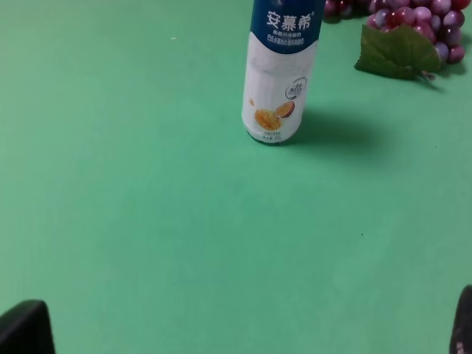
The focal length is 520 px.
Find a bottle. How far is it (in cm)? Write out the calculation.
Location: (279, 80)
Edges: (247, 63), (311, 71)
Apparent size = sqrt((311 - 247)^2 + (71 - 63)^2) = 64 px
Physical size: about 4.3 cm
Depth = focal length * physical size / apparent size = 520 * 4.3 / 64 = 34.9 cm
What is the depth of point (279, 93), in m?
0.358
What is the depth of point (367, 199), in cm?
38.3
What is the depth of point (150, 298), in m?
0.338
